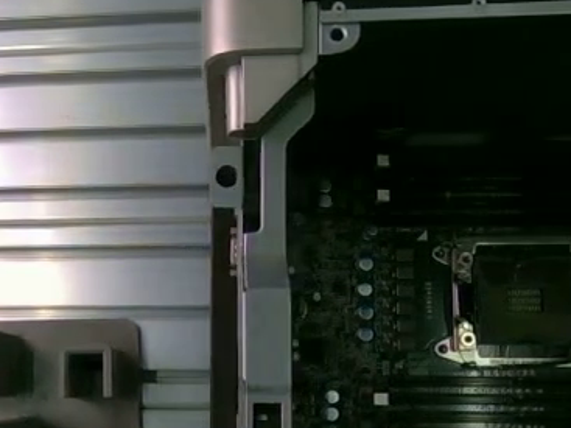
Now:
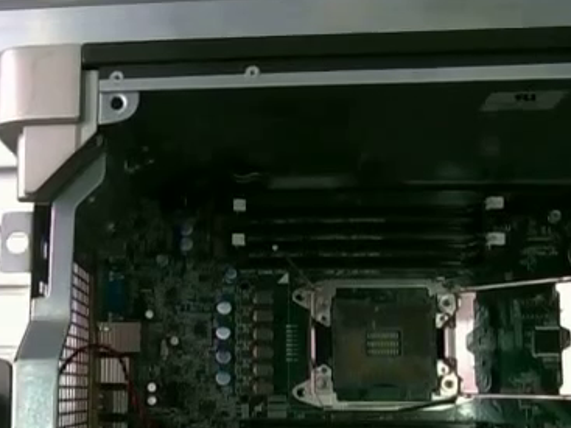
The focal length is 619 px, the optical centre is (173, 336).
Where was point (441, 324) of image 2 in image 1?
out of view
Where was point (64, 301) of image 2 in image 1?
[280, 234]
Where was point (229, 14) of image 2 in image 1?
out of view
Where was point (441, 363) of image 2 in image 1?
out of view
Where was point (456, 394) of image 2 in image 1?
out of view
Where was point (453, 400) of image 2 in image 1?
out of view
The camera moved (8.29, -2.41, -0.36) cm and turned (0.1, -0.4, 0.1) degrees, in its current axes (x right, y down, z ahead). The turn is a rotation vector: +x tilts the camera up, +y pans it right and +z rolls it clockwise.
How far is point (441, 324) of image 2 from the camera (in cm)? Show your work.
Match in image 1: out of view, so can't triangulate
Depth by eye ≈ 34.6 cm
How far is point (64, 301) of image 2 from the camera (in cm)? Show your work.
Match in image 1: (280, 234)
Lens distortion: small
Corrected for the turn = (280, 234) rotated by (-0.1, 0.4, -0.1) degrees = (284, 235)
Parallax in x = 284 - 64 = 220 px
Pixels from centre = 284 - 173 = 111 px
Depth = (focal length · move right - pixels from centre · move ahead) / parallax = (619 · 8.29 - 111 · (-0.36)) / 220 = (5131.51 - (-39.96)) / 220 = 5171.47 / 220 = 23.5 cm
